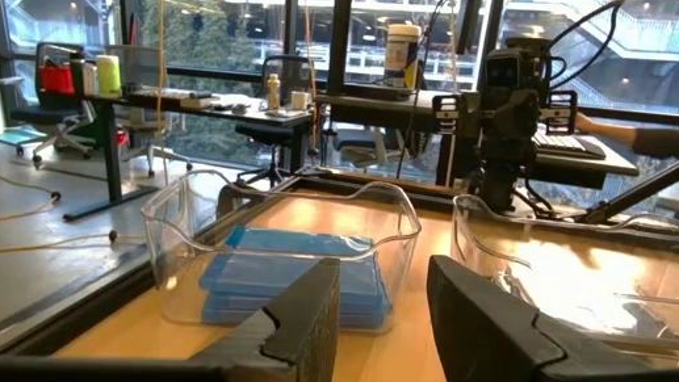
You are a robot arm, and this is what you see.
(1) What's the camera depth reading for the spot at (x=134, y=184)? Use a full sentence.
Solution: Along the camera's viewing axis, the spot at (x=134, y=184) is 11.1 ft out.
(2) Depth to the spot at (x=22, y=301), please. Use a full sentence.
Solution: From where the picture was taken, the spot at (x=22, y=301) is about 6.0 ft away.
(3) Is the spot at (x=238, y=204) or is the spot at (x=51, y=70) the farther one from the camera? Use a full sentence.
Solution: For the spot at (x=238, y=204) versus the spot at (x=51, y=70), the deeper object is the spot at (x=51, y=70).
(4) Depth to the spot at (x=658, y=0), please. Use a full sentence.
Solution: By my estimate, the spot at (x=658, y=0) is 9.7 ft from the camera.
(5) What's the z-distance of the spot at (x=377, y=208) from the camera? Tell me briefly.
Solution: The depth of the spot at (x=377, y=208) is 2.6 ft.
